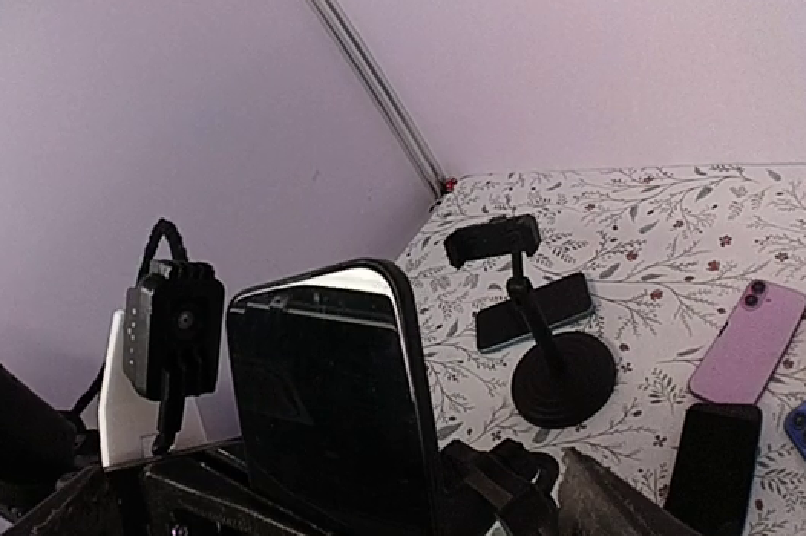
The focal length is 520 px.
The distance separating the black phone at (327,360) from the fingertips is 0.05 m.
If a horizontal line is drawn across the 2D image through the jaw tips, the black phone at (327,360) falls above it.
